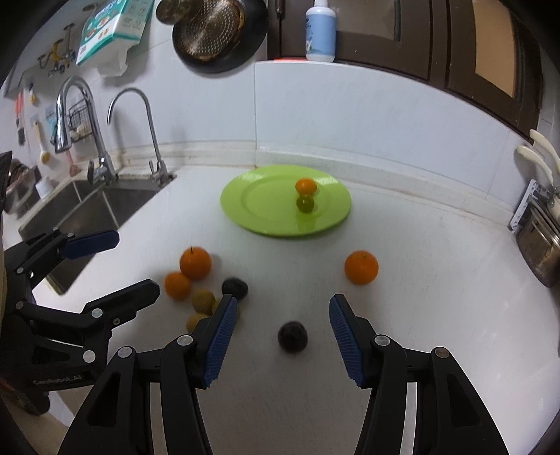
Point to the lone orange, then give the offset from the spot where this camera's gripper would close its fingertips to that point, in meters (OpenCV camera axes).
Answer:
[361, 266], offset (0.086, -0.007, 0.099)

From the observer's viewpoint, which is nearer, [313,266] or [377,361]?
[377,361]

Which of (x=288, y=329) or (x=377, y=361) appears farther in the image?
(x=288, y=329)

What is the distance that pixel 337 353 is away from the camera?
184 millimetres

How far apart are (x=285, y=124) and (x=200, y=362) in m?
0.440

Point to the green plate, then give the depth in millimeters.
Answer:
(265, 217), 328 millimeters

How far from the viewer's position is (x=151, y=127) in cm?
36.4

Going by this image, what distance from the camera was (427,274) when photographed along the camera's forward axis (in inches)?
9.89

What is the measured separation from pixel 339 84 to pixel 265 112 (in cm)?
16.2

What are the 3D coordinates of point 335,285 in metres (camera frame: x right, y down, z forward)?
(0.061, 0.052, 0.243)

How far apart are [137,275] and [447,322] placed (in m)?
0.406

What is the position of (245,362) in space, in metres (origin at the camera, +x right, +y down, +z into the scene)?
(-0.035, 0.113, 0.177)

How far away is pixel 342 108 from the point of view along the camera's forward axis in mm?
349

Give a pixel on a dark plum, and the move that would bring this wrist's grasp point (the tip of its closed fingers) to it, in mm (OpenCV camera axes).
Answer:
(292,336), offset (7, 47, 46)

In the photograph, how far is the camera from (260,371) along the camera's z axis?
17.1 cm

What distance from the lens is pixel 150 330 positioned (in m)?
0.191

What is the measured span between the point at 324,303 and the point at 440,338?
0.151 meters

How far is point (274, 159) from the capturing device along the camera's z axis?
17.63 inches

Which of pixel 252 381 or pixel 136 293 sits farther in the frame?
pixel 252 381

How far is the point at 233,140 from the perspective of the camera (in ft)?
1.482
